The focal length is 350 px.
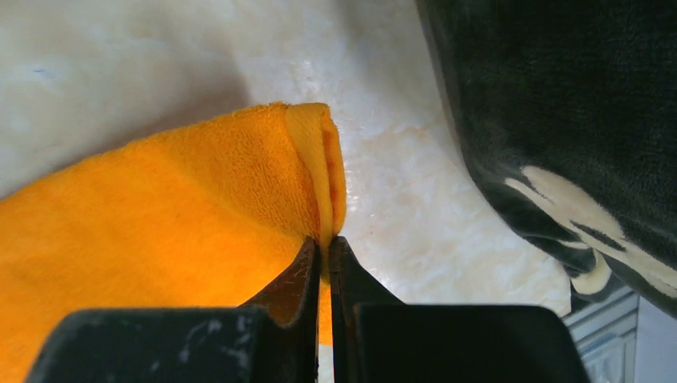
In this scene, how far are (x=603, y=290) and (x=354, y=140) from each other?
311 millimetres

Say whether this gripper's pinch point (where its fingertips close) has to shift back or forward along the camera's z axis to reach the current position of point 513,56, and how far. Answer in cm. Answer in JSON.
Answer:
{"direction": "back", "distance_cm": 2.2}

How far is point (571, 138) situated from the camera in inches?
4.92

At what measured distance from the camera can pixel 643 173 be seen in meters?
0.109

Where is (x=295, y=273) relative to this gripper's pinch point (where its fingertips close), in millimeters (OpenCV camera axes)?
(-8, 2, -50)

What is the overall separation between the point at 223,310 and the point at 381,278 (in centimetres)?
25.1

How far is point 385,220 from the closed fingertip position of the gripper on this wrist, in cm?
11.4

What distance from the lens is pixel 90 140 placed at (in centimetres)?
18.5

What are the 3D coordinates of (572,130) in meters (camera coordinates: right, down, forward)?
(0.083, -0.023, 0.122)

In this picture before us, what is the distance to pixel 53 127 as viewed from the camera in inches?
7.02

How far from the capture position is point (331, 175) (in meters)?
0.135

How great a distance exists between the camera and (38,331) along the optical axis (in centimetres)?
20.1

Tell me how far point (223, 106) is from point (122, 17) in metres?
0.063

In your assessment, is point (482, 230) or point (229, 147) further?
point (482, 230)

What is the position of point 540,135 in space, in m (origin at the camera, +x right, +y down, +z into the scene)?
(0.082, -0.024, 0.139)

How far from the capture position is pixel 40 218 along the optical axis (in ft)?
0.587

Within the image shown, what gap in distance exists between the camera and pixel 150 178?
0.571ft

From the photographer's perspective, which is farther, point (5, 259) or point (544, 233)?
point (544, 233)

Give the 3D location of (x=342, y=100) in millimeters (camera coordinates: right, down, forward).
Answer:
(3, -59, 218)

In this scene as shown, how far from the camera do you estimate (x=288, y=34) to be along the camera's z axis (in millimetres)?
196

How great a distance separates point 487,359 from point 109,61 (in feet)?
0.699

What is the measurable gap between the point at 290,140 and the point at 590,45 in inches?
3.83

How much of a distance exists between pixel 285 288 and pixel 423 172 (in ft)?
0.611

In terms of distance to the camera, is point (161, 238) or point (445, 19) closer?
point (445, 19)

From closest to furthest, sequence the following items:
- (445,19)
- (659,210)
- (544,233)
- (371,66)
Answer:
(659,210), (445,19), (371,66), (544,233)

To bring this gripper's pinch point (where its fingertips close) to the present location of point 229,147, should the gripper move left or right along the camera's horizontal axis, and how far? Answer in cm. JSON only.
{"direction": "left", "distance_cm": 4.1}

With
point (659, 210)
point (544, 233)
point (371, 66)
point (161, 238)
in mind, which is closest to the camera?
point (659, 210)
